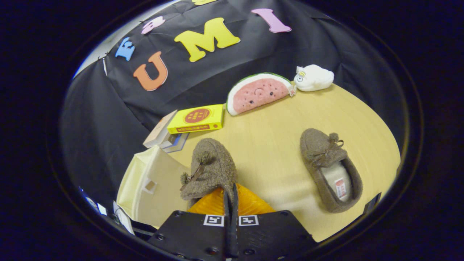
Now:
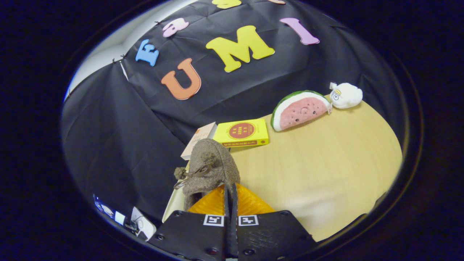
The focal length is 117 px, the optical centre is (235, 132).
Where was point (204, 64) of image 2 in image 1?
[172, 56]
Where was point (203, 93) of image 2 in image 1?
[169, 83]
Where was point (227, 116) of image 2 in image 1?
[191, 104]
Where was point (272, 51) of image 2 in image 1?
[237, 40]
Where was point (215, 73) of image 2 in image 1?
[181, 63]
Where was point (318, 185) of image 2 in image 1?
[271, 173]
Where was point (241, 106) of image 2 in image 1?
[204, 94]
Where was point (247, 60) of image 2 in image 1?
[211, 49]
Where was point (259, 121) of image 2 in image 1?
[216, 106]
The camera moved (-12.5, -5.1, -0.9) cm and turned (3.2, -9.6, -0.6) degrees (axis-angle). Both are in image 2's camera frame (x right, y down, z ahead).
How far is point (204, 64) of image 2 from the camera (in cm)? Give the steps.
Match in image 1: (172, 56)
Lens distortion: too large to triangulate
Estimated depth ≈ 63.3 cm
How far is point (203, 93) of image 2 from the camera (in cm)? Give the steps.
Match in image 1: (169, 83)
Lens distortion: too large to triangulate
Estimated depth ≈ 77.6 cm
